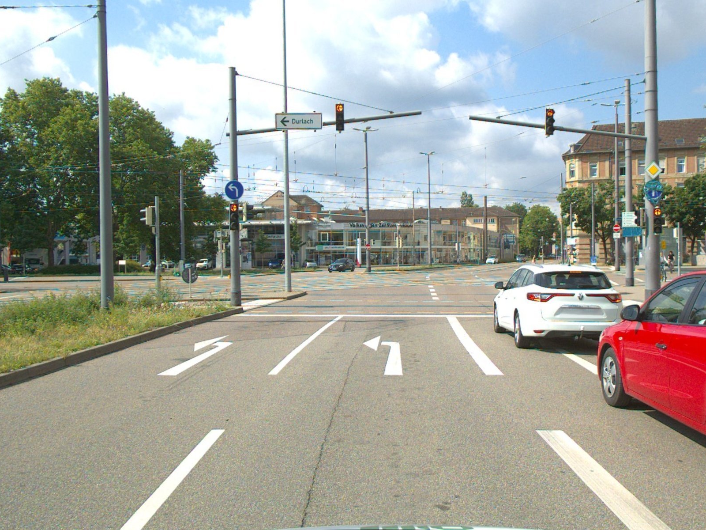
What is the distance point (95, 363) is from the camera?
34.1ft

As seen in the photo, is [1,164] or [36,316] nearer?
[36,316]

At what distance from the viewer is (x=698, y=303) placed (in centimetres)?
585

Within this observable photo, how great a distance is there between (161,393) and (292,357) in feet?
9.94

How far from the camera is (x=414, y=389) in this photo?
832 centimetres

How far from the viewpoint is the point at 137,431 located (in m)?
6.39

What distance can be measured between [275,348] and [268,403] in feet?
15.5

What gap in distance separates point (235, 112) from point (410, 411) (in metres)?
17.4

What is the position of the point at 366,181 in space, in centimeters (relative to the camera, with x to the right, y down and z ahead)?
(132, -794, 7141)

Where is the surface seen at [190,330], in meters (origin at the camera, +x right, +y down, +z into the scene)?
(-3.42, 1.31, 15.12)

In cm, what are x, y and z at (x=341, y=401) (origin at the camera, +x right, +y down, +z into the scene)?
(-12, 140, 766)

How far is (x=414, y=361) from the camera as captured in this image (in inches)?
421

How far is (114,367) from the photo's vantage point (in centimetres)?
994

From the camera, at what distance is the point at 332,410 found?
23.7ft

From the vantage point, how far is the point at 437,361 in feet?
35.1

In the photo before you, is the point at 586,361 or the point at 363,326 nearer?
the point at 586,361

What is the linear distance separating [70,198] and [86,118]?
8278mm

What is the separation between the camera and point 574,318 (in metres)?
11.6

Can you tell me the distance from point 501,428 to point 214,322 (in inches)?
450

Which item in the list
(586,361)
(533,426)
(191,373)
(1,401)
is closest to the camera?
(533,426)

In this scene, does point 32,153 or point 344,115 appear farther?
point 32,153

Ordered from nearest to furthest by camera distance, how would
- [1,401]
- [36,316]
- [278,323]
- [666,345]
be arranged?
[666,345] → [1,401] → [36,316] → [278,323]

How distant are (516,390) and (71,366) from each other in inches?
240
